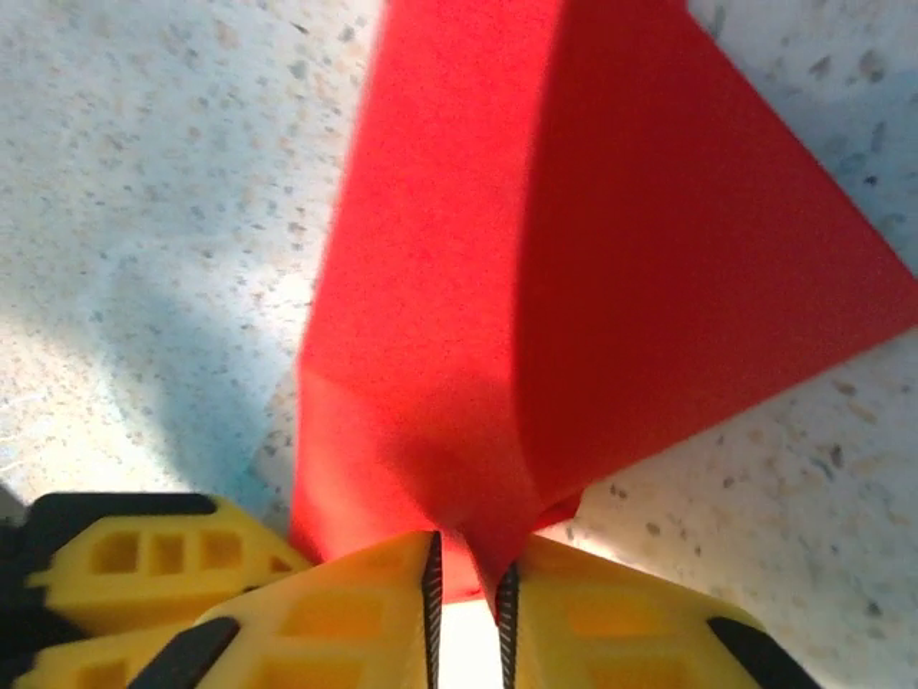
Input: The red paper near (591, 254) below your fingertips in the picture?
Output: No.
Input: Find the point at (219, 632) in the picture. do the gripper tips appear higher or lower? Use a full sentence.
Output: In the picture, the gripper tips appear higher than the point at (219, 632).
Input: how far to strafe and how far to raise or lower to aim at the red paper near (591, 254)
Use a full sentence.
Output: Lining up the fingers on the red paper near (591, 254) means moving them 1 inch right and 2 inches up.
